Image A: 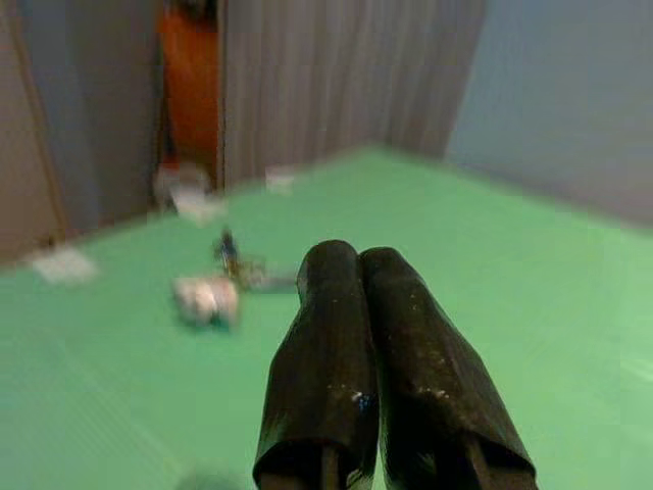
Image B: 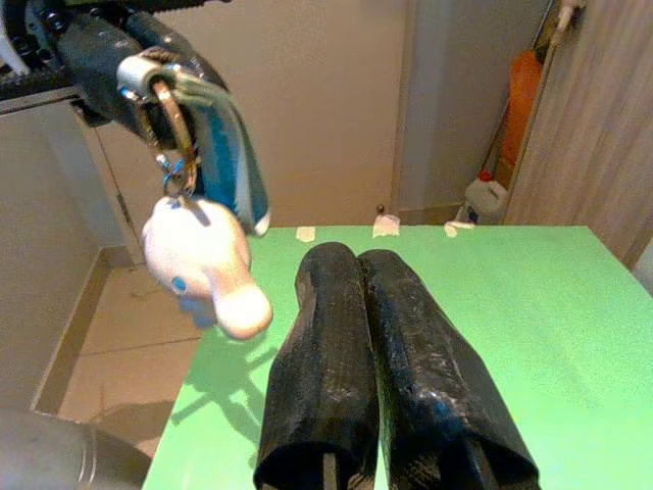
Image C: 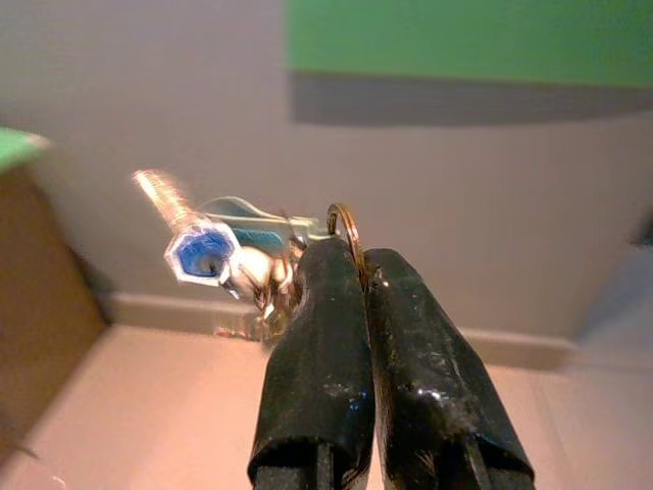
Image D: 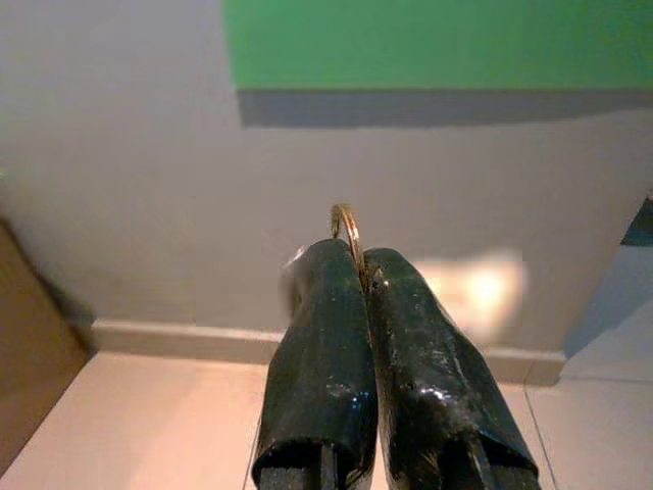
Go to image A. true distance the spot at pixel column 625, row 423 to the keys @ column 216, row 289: 241 mm
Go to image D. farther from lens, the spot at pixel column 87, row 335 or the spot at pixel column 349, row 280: the spot at pixel column 87, row 335
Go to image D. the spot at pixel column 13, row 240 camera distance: 769 mm
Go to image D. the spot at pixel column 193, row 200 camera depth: 700 mm
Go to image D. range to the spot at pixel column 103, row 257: 817 mm
